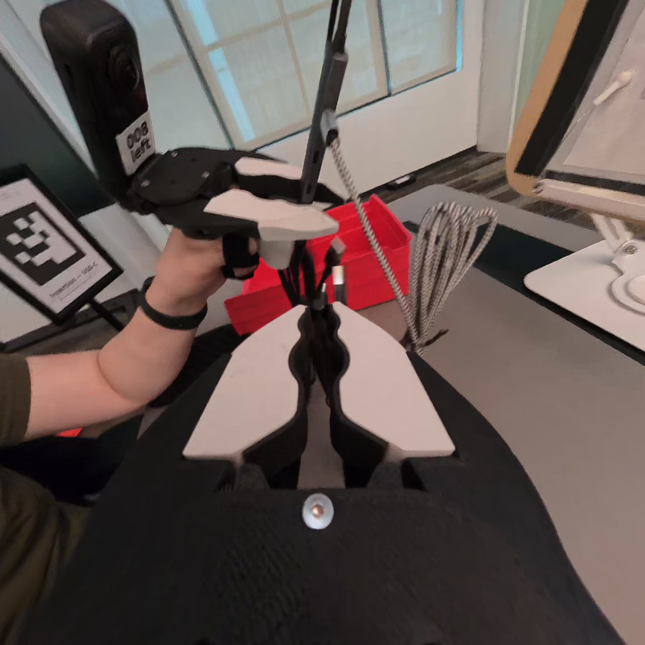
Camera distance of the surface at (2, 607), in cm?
It's roughly 26.0 centimetres from the lens.
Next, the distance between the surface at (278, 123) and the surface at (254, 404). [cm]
Estimated: 299.2 centimetres.
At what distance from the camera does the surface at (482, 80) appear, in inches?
Somewhere near 102.8 inches.
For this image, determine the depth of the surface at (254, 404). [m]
Estimated at 0.076 metres.
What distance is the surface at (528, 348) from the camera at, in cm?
31.2 centimetres or so.
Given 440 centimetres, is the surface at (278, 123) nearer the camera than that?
Yes.
